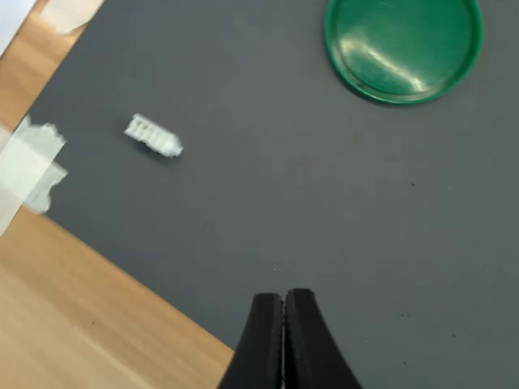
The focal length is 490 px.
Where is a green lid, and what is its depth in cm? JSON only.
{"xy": [403, 45], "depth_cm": 28.8}
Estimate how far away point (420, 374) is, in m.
0.275
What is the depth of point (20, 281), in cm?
29.4
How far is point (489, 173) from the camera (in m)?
0.282
